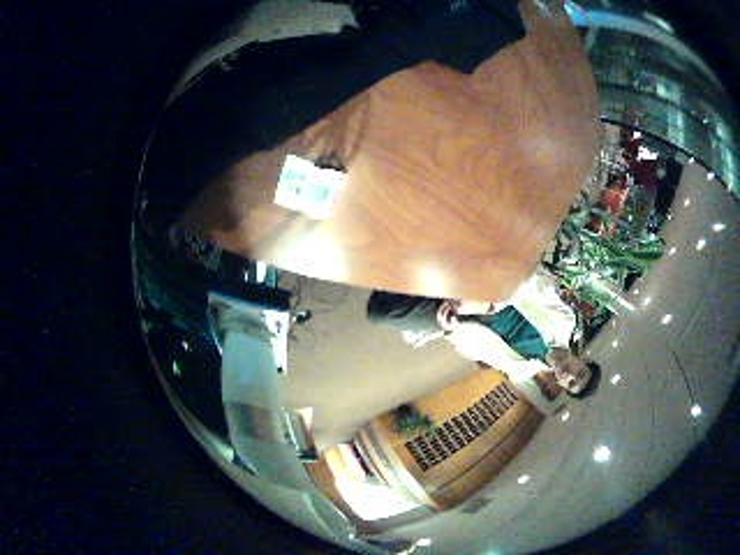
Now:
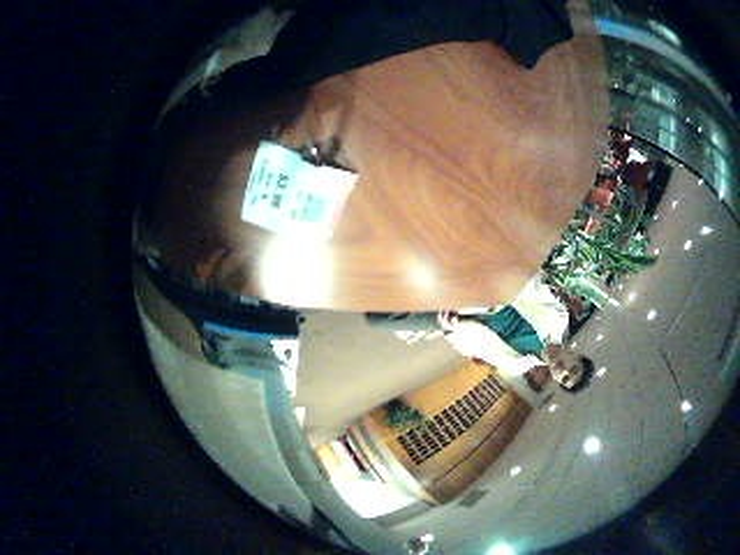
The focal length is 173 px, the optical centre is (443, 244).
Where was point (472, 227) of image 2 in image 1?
[427, 209]
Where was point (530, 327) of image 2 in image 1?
[534, 330]
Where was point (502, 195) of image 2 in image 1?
[457, 180]
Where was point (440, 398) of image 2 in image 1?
[451, 405]
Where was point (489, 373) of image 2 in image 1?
[500, 380]
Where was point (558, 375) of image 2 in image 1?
[563, 380]
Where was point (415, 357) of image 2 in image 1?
[421, 360]
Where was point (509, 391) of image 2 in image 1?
[522, 400]
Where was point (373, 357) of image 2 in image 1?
[381, 359]
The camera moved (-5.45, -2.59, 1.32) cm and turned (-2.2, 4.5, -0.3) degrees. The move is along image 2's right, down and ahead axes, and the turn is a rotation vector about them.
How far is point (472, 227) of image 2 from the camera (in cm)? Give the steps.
Match in image 1: (427, 209)
Lens distortion: small
With the camera's turn undone = (427, 209) rotated by (2.2, -4.5, 0.3) degrees = (413, 201)
Parallax in x = 413 − 472 = -59 px
Pixels from centre = 413 − 443 = -30 px
Depth = (focal length × move right − pixels from centre × move ahead) / parallax = (173 × (-5.45) − (-30) × 1.32) / (-59) = (-942.85 − (-39.6)) / (-59) = -903.25 / (-59) = 15.3 cm
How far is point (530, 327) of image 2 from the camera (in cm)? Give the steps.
Match in image 1: (534, 330)
Lens distortion: too large to triangulate
Depth ≈ 74.4 cm
